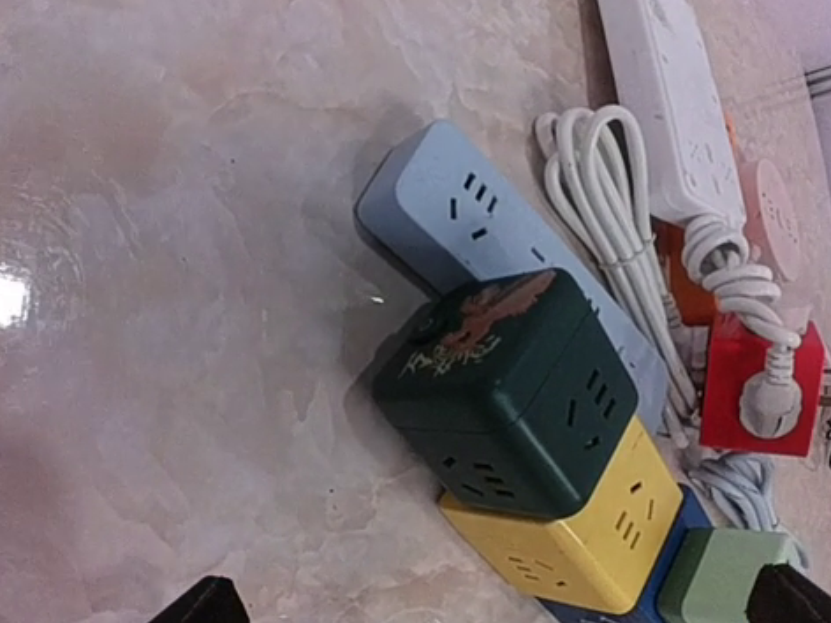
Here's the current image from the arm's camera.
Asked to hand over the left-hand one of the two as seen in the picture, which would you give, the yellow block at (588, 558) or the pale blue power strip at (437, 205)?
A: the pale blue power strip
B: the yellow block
A

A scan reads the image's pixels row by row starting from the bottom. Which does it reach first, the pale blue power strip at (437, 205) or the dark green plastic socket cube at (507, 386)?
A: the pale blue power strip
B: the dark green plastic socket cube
B

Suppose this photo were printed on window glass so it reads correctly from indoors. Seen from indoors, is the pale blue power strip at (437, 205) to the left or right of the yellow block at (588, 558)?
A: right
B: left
B

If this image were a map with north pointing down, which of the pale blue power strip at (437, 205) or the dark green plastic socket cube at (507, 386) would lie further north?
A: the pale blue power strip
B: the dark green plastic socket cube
B

